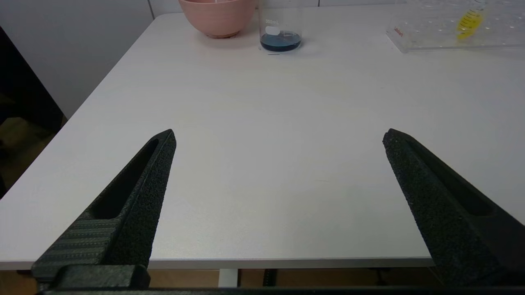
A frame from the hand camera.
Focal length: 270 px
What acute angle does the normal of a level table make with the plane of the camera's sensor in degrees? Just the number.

46

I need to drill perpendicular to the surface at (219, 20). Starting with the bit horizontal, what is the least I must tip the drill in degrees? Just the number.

19

